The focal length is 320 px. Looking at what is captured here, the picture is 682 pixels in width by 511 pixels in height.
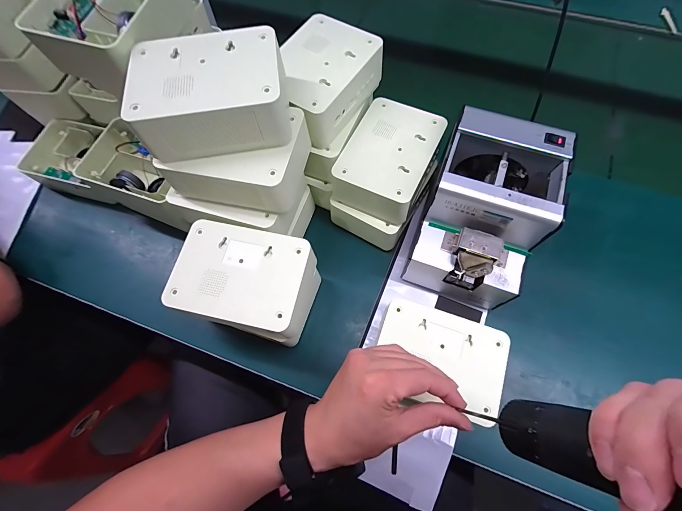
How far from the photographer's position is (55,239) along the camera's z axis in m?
0.485

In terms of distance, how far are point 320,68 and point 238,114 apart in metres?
0.140

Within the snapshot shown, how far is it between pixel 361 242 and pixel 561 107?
481 millimetres

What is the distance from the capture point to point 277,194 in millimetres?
329

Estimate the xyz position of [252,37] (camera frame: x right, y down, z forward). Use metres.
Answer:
(-0.084, -0.209, 0.304)

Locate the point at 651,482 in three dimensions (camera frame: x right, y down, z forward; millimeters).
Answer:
(114, 83, 116)

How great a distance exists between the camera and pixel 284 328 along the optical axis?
31.2 centimetres

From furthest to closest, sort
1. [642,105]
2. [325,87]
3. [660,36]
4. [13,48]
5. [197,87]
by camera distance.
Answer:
1. [660,36]
2. [642,105]
3. [13,48]
4. [325,87]
5. [197,87]

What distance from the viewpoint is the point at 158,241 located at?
1.569 feet

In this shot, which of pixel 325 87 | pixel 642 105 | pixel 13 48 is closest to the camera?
pixel 325 87

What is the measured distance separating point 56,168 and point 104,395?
18.48 inches

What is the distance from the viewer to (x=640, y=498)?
117 mm

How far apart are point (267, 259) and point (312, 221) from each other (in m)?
0.154

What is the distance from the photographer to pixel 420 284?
1.435 ft

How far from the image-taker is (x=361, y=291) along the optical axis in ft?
1.429

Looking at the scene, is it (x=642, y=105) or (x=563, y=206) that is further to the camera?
(x=642, y=105)

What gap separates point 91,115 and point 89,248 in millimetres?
210

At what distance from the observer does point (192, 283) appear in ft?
1.103

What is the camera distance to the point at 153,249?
47.1cm

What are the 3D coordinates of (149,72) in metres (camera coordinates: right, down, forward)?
(-0.174, -0.167, 0.290)

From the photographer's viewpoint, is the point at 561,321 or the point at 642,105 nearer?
the point at 561,321

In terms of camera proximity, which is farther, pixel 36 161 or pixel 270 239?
pixel 36 161

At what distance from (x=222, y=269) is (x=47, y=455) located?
663 mm
